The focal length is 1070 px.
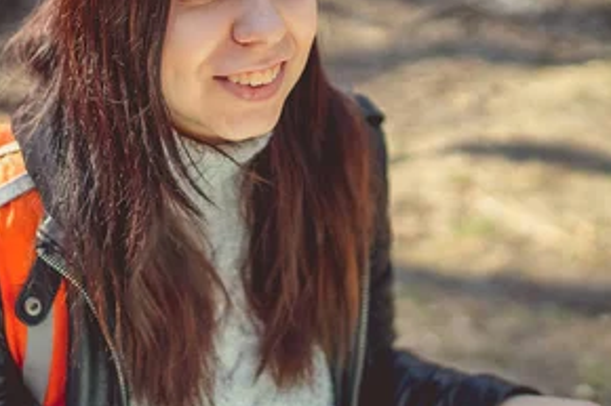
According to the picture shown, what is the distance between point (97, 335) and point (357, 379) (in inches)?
19.9

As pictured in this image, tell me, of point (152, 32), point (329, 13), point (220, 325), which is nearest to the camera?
point (152, 32)

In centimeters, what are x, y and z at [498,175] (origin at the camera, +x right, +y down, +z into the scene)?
(84, -12, 469)

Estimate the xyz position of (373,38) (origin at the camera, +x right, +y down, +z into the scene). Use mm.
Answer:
(410, -987, 6468)

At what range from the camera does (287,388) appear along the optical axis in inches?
66.4

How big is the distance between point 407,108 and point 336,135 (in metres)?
3.88

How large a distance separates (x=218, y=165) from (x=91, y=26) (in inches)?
10.7

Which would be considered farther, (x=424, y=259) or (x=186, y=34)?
(x=424, y=259)

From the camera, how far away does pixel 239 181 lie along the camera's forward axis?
1.62m

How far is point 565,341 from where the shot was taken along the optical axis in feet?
12.1

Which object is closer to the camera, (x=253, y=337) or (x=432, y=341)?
(x=253, y=337)

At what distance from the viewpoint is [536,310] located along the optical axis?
3.89 meters

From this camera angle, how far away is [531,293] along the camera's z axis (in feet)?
13.0

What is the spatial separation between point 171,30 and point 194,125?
0.15 m

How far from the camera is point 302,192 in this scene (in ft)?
5.47

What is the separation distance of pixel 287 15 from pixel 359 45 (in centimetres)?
504

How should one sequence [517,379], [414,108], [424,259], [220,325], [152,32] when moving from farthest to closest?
[414,108] > [424,259] > [517,379] > [220,325] > [152,32]

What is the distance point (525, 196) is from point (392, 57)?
6.32ft

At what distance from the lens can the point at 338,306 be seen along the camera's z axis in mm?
1738

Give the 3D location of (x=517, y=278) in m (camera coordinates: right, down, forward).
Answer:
(0.79, 0.28, 4.06)

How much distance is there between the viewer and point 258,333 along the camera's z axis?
1660 millimetres

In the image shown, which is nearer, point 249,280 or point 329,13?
point 249,280

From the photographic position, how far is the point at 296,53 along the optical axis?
57.2 inches
